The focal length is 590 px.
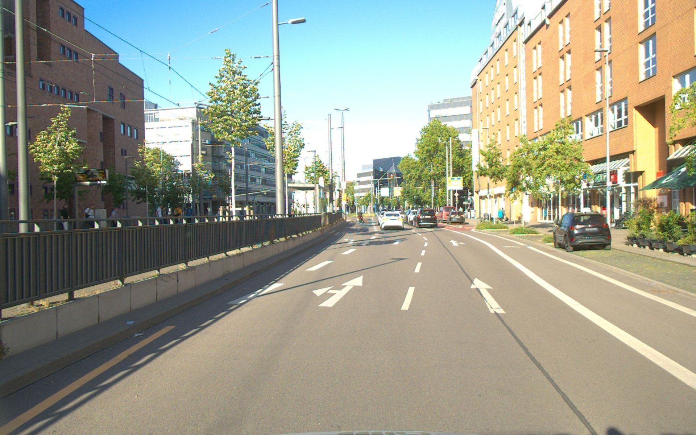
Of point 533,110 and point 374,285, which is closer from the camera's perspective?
point 374,285

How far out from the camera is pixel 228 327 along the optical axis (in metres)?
8.46

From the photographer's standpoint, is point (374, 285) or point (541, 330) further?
point (374, 285)

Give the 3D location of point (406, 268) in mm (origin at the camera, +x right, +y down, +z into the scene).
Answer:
(1571, 1541, 17503)

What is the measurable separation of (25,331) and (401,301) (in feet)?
22.5

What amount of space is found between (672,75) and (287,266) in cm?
2492

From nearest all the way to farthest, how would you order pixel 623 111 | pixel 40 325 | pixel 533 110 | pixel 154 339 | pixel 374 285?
1. pixel 40 325
2. pixel 154 339
3. pixel 374 285
4. pixel 623 111
5. pixel 533 110

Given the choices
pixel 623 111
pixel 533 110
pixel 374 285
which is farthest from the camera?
pixel 533 110

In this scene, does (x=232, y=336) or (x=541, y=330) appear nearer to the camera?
(x=232, y=336)

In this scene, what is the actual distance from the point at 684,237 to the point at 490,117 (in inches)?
2368

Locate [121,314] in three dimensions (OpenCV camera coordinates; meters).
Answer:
(-3.29, 1.36, 8.29)

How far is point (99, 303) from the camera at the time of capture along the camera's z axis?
7662mm

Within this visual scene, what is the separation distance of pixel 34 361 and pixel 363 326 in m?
4.23

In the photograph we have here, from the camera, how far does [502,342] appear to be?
752cm

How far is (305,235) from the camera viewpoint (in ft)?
90.8

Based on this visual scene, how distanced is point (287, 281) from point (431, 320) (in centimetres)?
582

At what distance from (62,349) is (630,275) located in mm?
14502

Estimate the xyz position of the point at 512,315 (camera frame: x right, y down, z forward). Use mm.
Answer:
(2668, 1619, 9826)

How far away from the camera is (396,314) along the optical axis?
9.59m

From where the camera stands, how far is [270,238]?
775 inches

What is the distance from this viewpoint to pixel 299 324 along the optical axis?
8.69 meters

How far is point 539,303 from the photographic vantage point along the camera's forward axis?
11013 mm

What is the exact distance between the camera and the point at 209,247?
12915 millimetres
